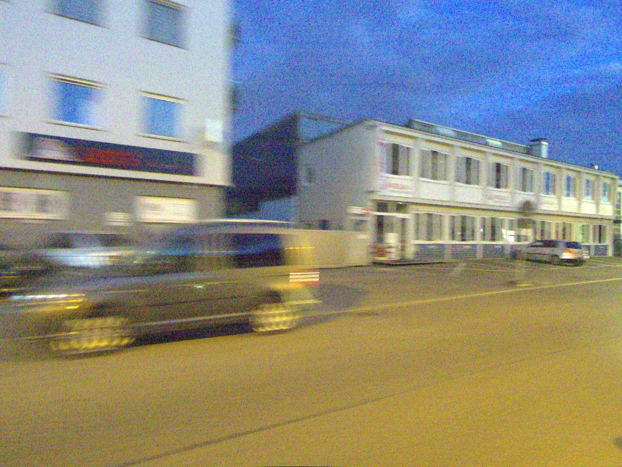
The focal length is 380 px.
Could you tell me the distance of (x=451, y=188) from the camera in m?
22.3

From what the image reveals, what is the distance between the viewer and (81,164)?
40.2ft

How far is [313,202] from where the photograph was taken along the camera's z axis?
75.9ft

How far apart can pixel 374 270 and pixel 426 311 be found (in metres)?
7.96

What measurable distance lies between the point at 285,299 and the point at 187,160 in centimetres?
952

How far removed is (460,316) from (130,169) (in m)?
11.3

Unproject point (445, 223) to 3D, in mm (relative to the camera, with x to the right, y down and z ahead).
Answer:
(7804, -565, 22537)

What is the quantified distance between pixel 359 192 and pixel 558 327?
521 inches

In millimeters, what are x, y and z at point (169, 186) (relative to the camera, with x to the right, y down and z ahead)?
(-5221, -1676, 13995)

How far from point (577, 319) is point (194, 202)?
1229cm

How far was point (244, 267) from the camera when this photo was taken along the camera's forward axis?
609 cm

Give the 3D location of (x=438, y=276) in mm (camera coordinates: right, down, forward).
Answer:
(4768, 1533, 14454)

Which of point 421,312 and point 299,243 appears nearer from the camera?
point 299,243

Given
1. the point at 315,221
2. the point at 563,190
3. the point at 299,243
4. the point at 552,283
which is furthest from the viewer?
the point at 563,190

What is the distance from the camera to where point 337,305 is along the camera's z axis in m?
9.11

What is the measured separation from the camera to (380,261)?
19531 mm

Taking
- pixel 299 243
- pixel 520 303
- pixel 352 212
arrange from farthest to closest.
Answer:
pixel 352 212 → pixel 520 303 → pixel 299 243

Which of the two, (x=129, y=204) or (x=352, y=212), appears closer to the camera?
(x=129, y=204)

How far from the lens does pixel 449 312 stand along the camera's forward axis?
8.55 meters

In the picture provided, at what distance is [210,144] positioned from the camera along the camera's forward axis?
14488 mm

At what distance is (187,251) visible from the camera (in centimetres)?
679

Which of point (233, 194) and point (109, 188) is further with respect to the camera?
point (233, 194)

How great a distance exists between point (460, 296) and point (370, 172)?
9.48m
